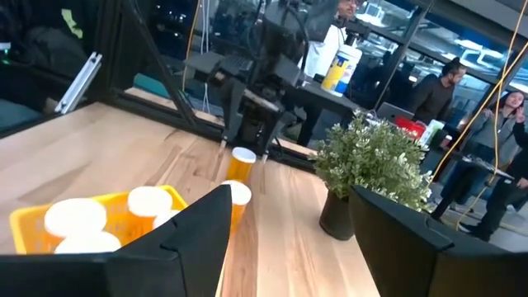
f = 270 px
Q1. Please indicate whether the robot's gripper is to the left or right of the white cap seen at x=76, y=215 in the image.
A1. right

Q2. As seen in this image, should the gripper go down or up to get clear of the basket seen at x=26, y=218?
A2. up

Q3. Say right or left: where is the basket seen at x=26, y=218 relative to the gripper jaws in the photo?
A3. left

Q4. which vertical way in the frame should the gripper move to stay clear of the white cap seen at x=76, y=215?
A4. up

